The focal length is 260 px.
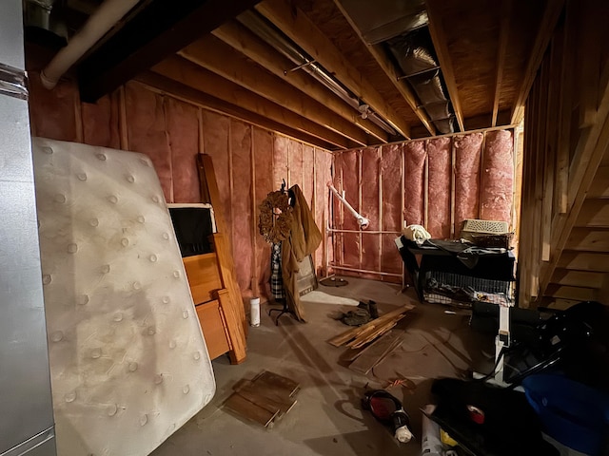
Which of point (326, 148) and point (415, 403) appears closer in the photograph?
point (415, 403)

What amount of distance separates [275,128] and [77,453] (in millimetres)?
3584

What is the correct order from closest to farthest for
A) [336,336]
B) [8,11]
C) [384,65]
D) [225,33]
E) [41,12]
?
[8,11] < [41,12] < [225,33] < [384,65] < [336,336]

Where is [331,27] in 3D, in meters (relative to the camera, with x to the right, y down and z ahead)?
(0.21, -1.53, 1.96)

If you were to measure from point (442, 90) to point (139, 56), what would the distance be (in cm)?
290

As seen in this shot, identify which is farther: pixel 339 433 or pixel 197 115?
pixel 197 115

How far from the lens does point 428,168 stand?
14.0 feet

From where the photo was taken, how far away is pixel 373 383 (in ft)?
6.56

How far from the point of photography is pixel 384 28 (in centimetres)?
171

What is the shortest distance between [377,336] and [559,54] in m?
2.67

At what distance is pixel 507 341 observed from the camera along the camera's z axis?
6.40 ft

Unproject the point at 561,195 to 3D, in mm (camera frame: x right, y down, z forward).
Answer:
(1652, -211, 1653)

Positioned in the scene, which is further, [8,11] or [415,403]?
[415,403]

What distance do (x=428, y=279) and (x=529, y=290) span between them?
1226 mm

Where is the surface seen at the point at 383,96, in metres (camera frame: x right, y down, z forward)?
(0.99, -1.64, 3.21)

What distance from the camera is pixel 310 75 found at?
246cm

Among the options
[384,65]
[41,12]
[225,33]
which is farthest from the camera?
[384,65]

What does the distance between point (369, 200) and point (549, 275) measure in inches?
113

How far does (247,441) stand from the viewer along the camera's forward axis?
1510 millimetres

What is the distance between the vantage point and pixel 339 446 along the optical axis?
1.46 m

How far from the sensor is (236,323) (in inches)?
92.8

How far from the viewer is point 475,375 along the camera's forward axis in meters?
1.98

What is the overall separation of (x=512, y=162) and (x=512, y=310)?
2.38 meters
